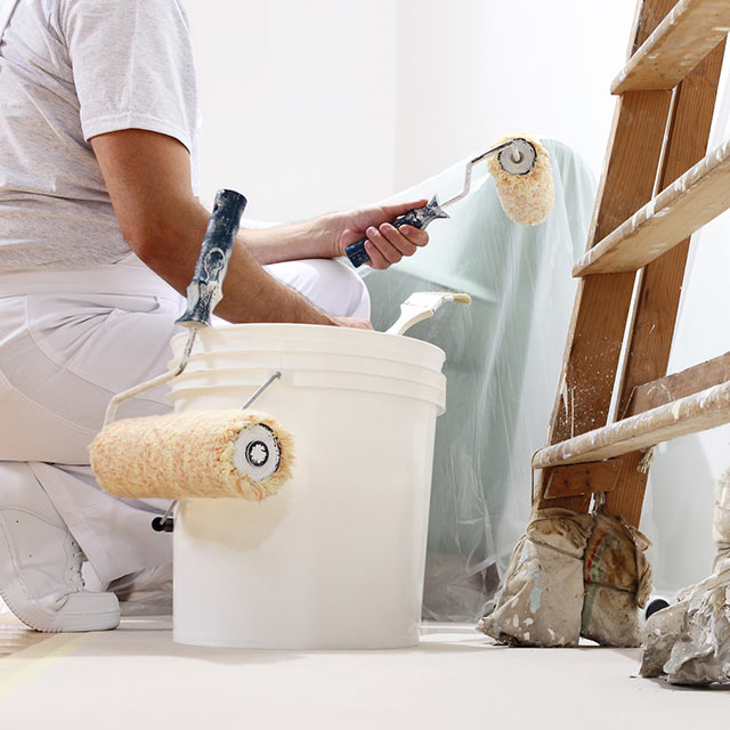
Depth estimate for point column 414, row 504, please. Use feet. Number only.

5.4

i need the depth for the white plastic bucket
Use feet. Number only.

5.2

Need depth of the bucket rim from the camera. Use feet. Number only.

5.1

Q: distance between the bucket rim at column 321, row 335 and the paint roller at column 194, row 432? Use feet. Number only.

0.6

